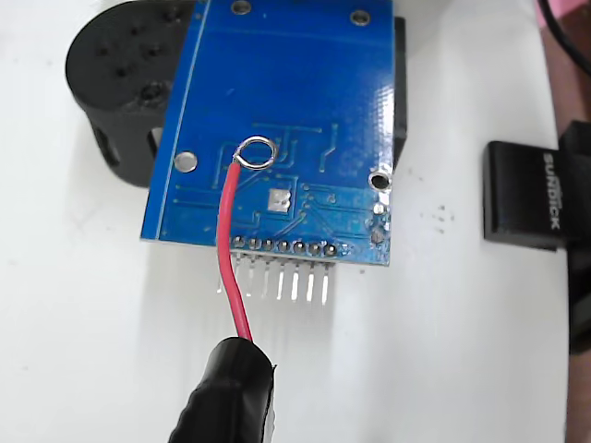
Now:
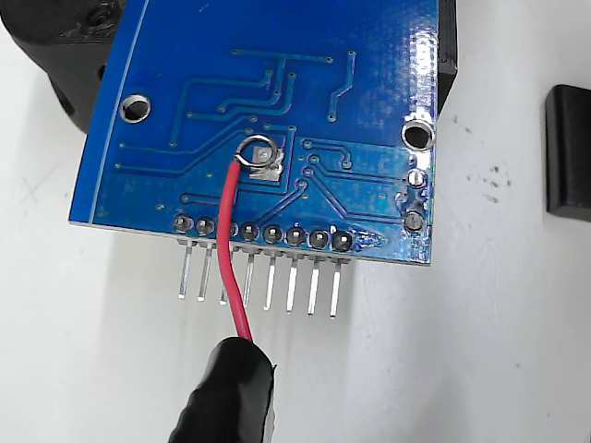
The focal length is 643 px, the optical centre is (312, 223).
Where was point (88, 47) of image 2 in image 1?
[143, 115]
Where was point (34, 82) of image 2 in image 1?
[78, 136]
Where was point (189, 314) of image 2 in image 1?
[211, 319]
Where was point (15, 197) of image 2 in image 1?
[65, 230]
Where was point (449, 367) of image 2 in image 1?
[409, 355]
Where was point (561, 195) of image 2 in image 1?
[494, 224]
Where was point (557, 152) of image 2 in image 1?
[490, 193]
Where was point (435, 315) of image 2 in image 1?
[397, 316]
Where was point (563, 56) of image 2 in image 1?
[499, 117]
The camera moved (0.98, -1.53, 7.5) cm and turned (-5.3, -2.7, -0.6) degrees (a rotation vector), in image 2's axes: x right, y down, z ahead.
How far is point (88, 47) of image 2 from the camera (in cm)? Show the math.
In image 1: (143, 115)
Lens distortion: too large to triangulate
Depth by eye ≈ 17.0 cm
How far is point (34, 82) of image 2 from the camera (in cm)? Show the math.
In image 1: (78, 136)
Lens distortion: too large to triangulate
Depth by eye ≈ 25.1 cm
